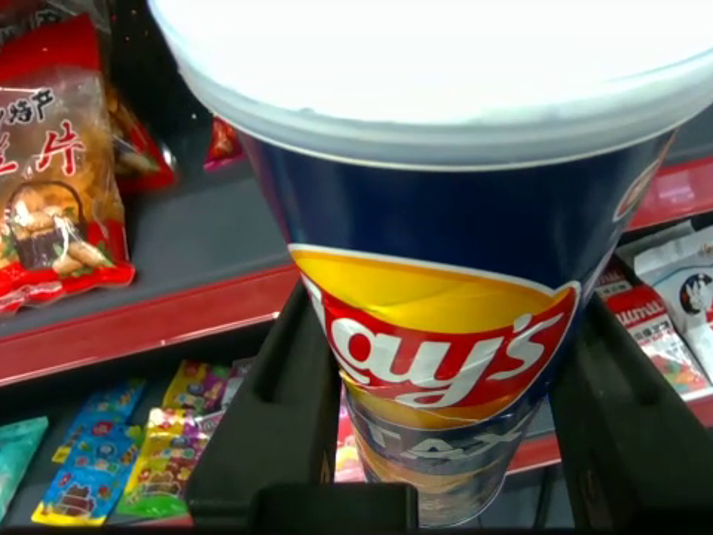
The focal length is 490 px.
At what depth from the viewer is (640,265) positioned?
26.92 inches

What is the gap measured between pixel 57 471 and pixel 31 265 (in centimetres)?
53.6

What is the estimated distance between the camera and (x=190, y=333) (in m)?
0.39

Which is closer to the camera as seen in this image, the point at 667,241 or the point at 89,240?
the point at 89,240

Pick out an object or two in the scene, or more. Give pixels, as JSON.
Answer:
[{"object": "white lid", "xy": [462, 60]}]

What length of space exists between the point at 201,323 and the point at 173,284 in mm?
38

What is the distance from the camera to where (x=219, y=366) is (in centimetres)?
86.8

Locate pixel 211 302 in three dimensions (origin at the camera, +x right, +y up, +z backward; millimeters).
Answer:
(-110, -28, -385)

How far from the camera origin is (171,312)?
39.2cm

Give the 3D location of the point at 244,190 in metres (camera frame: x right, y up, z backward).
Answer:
(-0.104, 0.072, -0.475)

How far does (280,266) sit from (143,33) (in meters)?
0.35

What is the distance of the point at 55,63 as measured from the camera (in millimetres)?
466

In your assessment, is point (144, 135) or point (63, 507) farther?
point (63, 507)

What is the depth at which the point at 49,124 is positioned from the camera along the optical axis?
0.45 metres

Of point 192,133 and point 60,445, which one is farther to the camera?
point 60,445

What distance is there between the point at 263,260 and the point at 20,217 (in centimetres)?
21.3

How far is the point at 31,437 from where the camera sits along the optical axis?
843 millimetres

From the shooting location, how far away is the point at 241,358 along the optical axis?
0.86 metres
